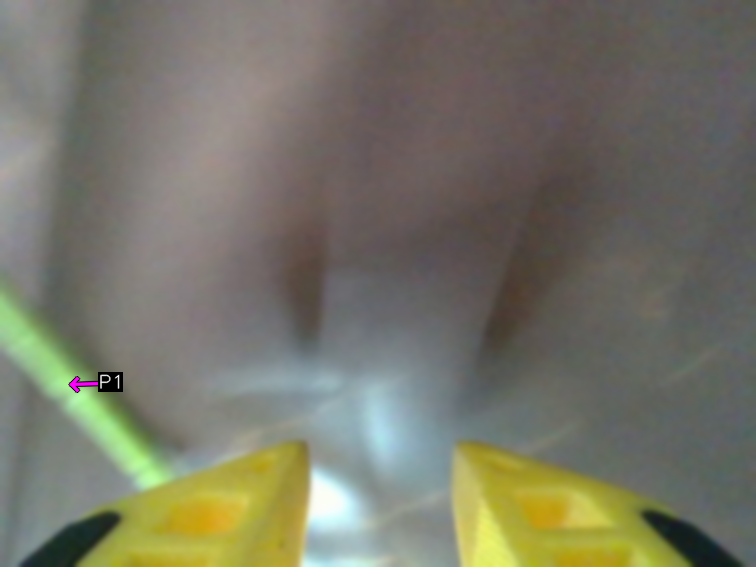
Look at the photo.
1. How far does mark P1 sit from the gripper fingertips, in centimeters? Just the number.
9.0
